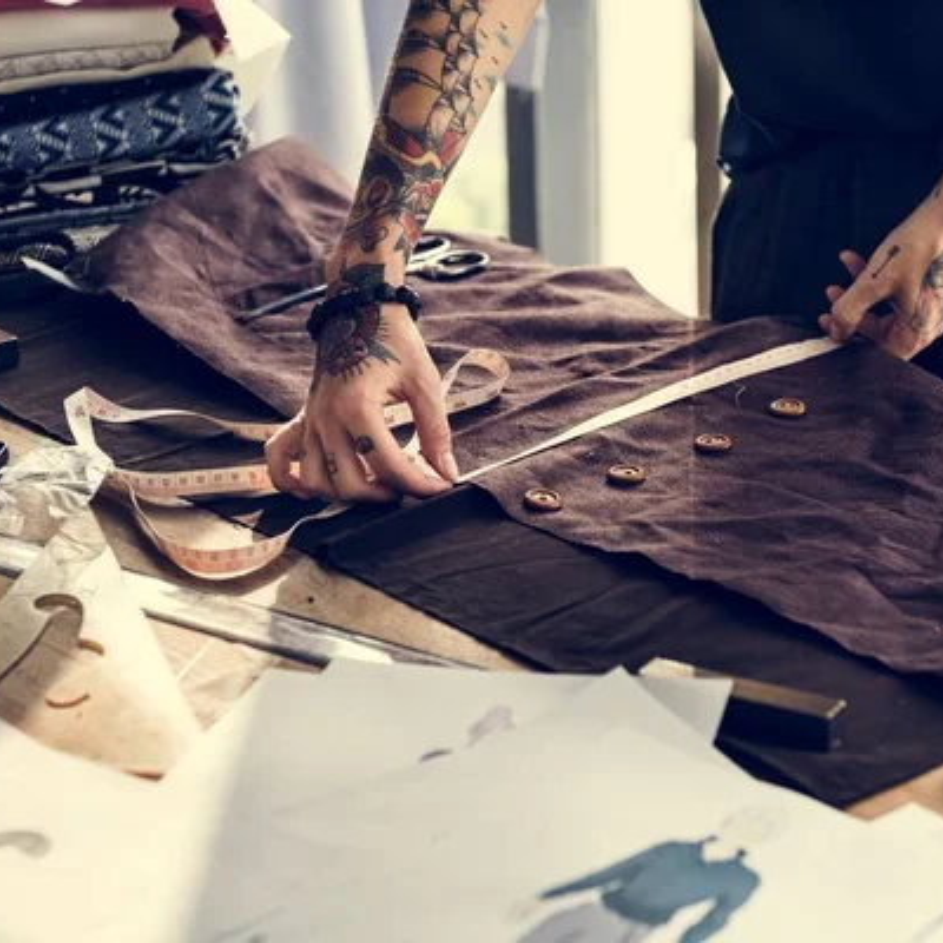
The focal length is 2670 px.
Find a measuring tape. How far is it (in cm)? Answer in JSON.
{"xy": [397, 416], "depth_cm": 183.8}
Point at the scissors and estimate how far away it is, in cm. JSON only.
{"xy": [418, 265], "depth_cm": 214.6}
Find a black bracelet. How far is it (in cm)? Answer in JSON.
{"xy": [361, 300], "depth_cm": 176.5}
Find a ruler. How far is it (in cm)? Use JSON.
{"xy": [177, 604], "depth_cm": 159.6}
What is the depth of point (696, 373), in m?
1.853
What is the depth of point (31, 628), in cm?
158.0
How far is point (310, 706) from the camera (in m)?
1.464
